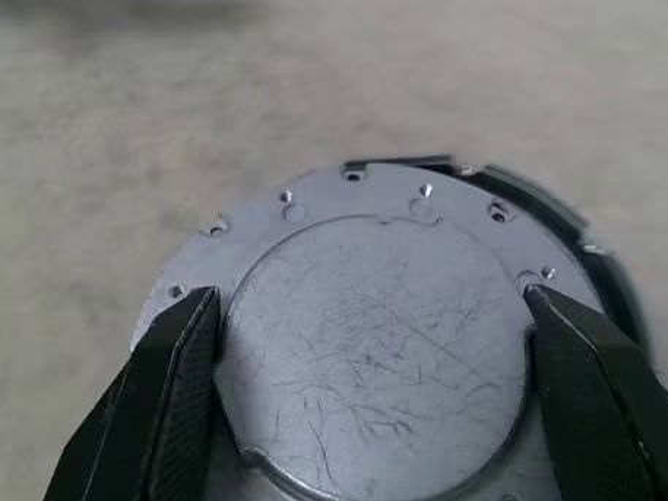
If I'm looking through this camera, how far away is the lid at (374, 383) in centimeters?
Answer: about 9 cm
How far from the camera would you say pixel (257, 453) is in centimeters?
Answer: about 9 cm
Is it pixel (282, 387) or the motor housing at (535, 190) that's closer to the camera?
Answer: pixel (282, 387)
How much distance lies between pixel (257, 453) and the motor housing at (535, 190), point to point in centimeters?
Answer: about 9 cm
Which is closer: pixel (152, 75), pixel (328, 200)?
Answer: pixel (328, 200)
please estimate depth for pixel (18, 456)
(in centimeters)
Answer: about 13 cm
